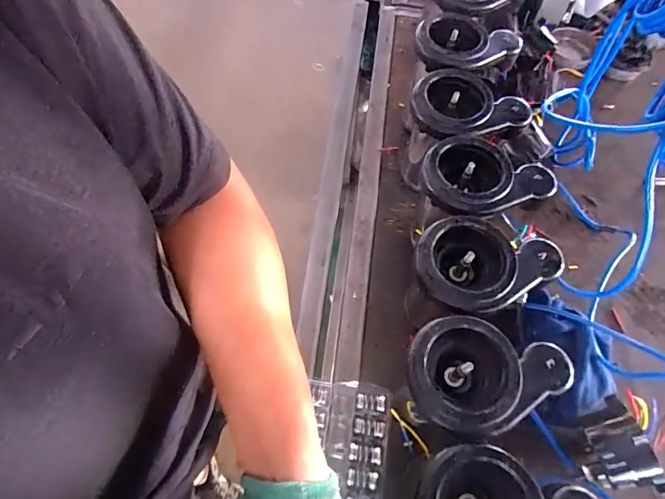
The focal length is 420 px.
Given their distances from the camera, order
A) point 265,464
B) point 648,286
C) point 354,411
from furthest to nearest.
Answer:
1. point 648,286
2. point 354,411
3. point 265,464

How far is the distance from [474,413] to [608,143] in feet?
2.12

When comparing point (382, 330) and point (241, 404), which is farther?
point (382, 330)

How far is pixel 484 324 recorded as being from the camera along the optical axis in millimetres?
459

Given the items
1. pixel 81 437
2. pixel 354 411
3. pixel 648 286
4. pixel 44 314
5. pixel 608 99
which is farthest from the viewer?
pixel 608 99

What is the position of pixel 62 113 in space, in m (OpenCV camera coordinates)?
(-0.137, -0.069, 0.216)

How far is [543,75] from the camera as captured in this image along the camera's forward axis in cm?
75.2

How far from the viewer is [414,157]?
0.78 m

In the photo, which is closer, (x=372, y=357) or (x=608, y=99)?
(x=372, y=357)

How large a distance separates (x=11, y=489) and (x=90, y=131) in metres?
0.20

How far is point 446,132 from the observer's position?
23.40 inches

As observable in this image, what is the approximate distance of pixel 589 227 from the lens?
735mm

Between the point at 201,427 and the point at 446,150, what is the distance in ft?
1.51

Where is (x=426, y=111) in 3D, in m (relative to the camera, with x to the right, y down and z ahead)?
(0.136, -0.198, 0.612)

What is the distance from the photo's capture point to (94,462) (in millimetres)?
291

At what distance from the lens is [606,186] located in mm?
782

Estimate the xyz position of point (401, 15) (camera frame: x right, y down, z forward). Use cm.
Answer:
(15.9, -53.5, 97.1)

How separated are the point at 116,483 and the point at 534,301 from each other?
1.830 ft

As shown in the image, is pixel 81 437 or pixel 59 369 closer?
pixel 59 369

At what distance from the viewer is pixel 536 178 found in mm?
556

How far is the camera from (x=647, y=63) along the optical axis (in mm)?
837

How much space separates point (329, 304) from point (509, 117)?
87.2 cm

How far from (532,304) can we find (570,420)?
158 millimetres
